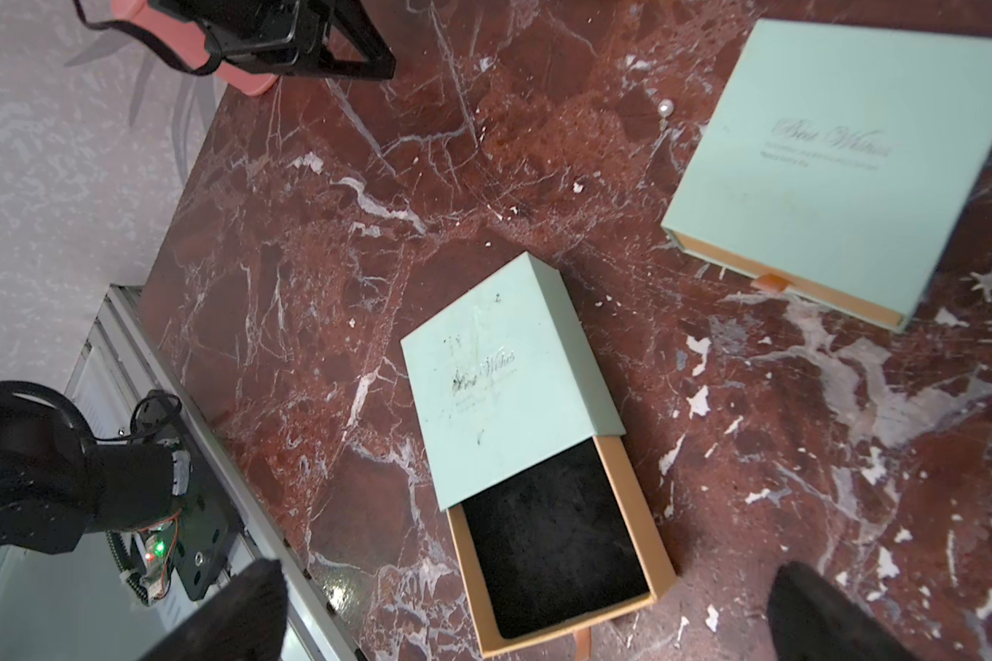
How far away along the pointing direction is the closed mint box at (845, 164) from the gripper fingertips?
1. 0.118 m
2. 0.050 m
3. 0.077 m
1

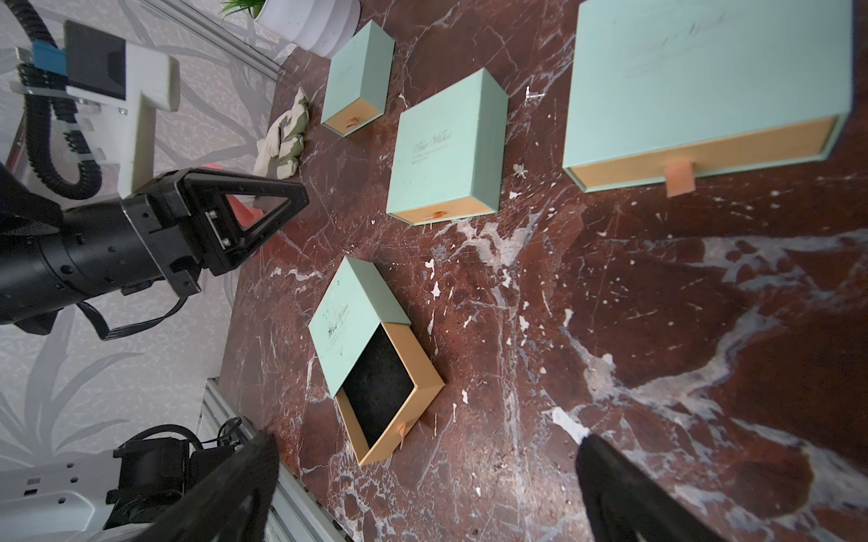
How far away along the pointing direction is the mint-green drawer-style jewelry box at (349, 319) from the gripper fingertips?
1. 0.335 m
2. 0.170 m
2

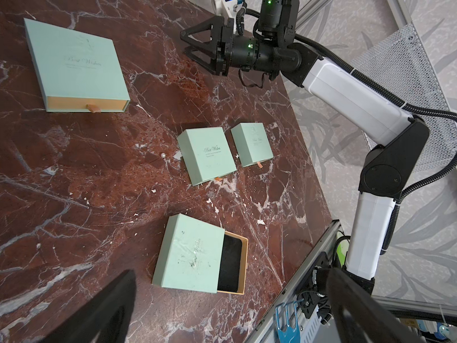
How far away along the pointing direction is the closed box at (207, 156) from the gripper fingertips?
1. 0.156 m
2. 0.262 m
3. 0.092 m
2

